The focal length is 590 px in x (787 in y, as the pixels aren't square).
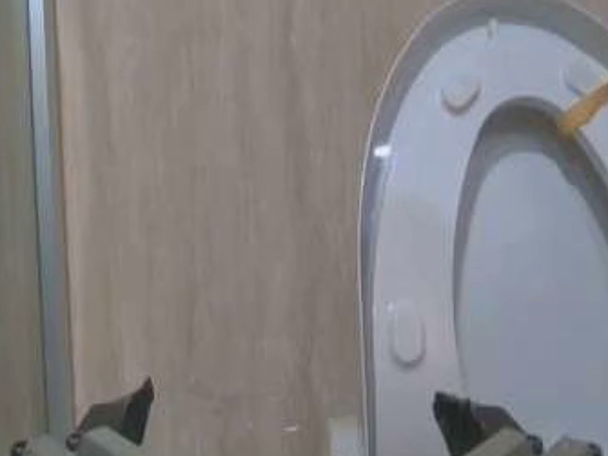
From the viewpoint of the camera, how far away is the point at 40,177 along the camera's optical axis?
0.86 m

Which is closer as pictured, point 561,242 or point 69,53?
point 561,242

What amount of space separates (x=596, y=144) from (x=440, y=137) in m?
0.16

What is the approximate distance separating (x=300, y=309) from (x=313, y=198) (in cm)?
12.9

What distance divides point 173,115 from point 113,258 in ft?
0.62

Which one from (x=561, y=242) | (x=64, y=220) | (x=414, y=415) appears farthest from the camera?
(x=64, y=220)

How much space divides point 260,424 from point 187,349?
0.14 meters

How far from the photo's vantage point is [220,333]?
902 millimetres

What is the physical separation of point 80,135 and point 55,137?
0.04 meters

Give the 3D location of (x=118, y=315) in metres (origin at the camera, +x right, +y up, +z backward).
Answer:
(-0.286, -0.101, -0.894)

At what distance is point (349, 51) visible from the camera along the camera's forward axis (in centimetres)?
90.7

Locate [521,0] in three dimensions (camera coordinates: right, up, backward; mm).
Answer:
(243, 191, -676)

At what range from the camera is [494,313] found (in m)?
0.64

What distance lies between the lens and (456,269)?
24.65 inches

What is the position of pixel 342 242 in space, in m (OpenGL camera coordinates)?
(0.055, -0.017, -0.909)

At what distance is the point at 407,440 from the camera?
56.0cm

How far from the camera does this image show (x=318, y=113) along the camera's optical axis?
0.91 metres

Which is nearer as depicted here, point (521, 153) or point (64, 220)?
point (521, 153)

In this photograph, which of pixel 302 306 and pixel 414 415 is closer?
pixel 414 415

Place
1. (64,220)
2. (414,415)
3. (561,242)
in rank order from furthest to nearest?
(64,220) → (561,242) → (414,415)

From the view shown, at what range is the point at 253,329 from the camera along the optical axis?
0.91 meters

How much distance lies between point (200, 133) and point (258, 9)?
6.58 inches

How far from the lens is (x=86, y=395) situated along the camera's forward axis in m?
0.89
